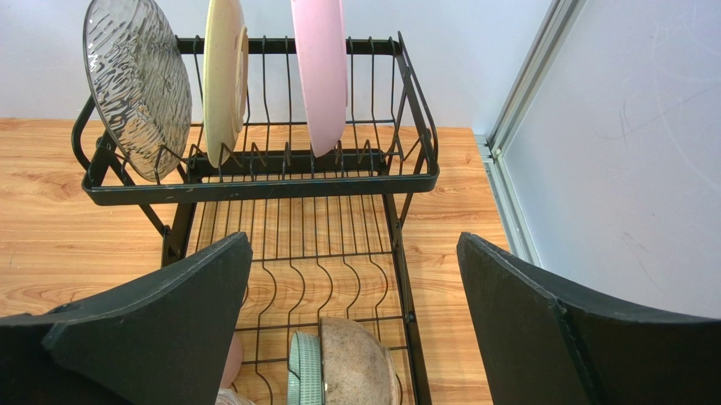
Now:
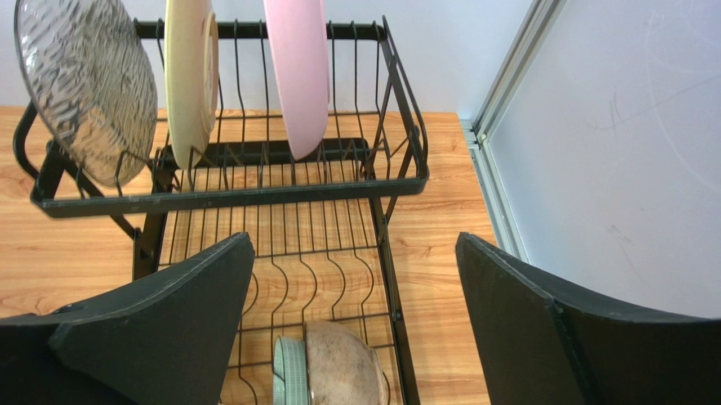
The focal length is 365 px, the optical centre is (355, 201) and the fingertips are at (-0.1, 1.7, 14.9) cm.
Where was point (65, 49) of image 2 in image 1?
[121, 55]
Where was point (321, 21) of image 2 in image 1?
[341, 32]
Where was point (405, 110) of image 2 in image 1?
[418, 116]
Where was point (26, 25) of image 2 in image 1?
[92, 34]
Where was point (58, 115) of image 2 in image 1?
[112, 110]
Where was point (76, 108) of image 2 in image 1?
[126, 105]
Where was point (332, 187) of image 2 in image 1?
[347, 180]
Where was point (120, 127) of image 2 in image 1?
[161, 125]
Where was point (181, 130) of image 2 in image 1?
[214, 128]
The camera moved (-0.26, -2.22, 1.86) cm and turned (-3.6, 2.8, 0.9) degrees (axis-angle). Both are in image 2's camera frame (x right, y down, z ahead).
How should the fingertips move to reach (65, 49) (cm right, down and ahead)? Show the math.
Same point in image 1: (121, 55)
Lens distortion: small
Corrected for the turn = (121, 55) rotated by (3.6, -2.8, -0.9) degrees = (85, 26)
Disparity in y = 26 − 49 = -23 px
Pixels from centre = 26 − 201 = -175 px
Depth = (focal length × move down − pixels from centre × move ahead) / disparity = (365 × (-2.22) − (-175) × 1.86) / (-23) = (-810.3 − (-325.5)) / (-23) = -484.8 / (-23) = 21.1 cm
Right of the camera ≈ -17.1 cm
Down from the camera ≈ -8.9 cm
Offset = (right, down, depth) − fingertips = (-17.1, -8.9, 21.1) − (-0.1, 1.7, 14.9) = (-17.0, -10.6, 6.2) cm
If I closed now, would that point be between the fingertips? no
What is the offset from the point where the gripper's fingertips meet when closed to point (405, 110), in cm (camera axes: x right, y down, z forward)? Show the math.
Same point in image 1: (418, 116)
Lens distortion: small
Corrected for the turn = (418, 116) rotated by (3.6, -2.8, -0.9) degrees = (399, 91)
Disparity in y = 91 − 110 = -19 px
Pixels from centre = 91 − 201 = -110 px
Depth = (focal length × move down − pixels from centre × move ahead) / disparity = (365 × (-2.22) − (-110) × 1.86) / (-19) = (-810.3 − (-204.6)) / (-19) = -605.7 / (-19) = 31.9 cm
Right of the camera = (x − centre x) × depth / focal length = (405 − 355) × 31.9 / 365 = 4.4 cm
Down from the camera = (y − centre y) × depth / focal length = (110 − 201) × 31.9 / 365 = -8.0 cm
Offset = (right, down, depth) − fingertips = (4.4, -8.0, 31.9) − (-0.1, 1.7, 14.9) = (4.5, -9.7, 17.0) cm
If I closed now, would that point be between the fingertips? no
